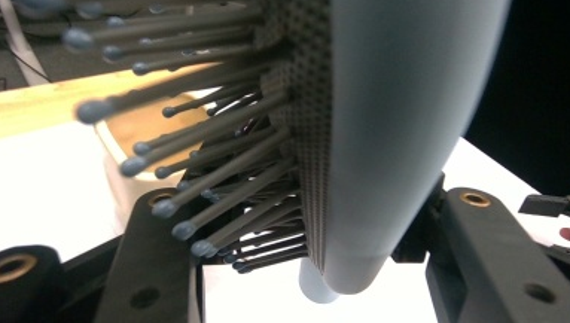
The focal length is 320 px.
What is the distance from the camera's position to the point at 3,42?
4.697 ft

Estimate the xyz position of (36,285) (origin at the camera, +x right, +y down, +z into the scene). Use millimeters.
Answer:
(-44, 22, 56)

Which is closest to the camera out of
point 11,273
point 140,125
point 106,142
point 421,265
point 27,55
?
point 11,273

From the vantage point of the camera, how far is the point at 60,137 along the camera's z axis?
329 millimetres

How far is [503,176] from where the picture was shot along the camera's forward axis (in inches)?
18.99

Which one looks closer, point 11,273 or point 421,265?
point 11,273

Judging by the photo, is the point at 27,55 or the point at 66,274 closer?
the point at 66,274

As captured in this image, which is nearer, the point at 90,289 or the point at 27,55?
the point at 90,289

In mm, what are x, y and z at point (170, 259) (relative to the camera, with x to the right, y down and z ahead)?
(-22, 19, 62)

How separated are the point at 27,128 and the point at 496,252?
17.00 inches

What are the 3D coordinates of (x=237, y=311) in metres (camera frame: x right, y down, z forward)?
(-0.038, 0.122, 0.257)

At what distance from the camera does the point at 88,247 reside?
0.858 ft

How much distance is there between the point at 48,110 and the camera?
0.371m

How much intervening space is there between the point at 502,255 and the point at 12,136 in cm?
40.4

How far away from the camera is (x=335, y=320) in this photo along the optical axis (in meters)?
0.273

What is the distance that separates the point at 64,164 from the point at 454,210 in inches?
13.58

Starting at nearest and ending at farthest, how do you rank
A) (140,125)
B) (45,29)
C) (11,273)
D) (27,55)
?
1. (11,273)
2. (140,125)
3. (27,55)
4. (45,29)

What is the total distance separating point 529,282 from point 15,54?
1.856 m

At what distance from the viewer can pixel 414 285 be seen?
0.317 metres

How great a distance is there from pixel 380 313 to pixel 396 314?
0.054ft

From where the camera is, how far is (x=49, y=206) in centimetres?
27.7

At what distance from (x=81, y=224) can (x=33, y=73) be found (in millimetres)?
1444

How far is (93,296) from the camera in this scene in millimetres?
65
